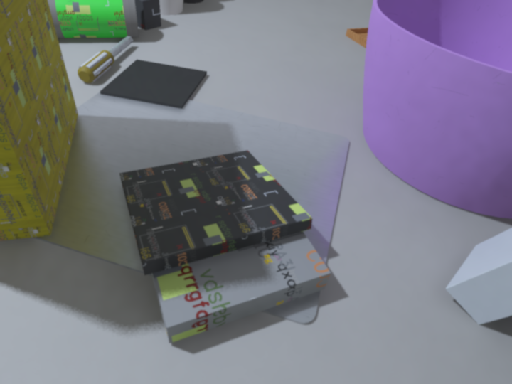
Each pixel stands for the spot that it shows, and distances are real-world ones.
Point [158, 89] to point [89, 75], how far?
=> 74 millimetres
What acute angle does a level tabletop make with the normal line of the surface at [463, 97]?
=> 9°
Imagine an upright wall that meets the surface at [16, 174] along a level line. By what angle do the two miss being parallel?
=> 0°
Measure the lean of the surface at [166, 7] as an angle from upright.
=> 6°
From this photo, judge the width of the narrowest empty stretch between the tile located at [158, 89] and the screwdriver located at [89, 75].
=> 16 millimetres
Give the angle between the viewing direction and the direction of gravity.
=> 48°
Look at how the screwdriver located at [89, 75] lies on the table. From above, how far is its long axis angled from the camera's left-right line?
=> 81°
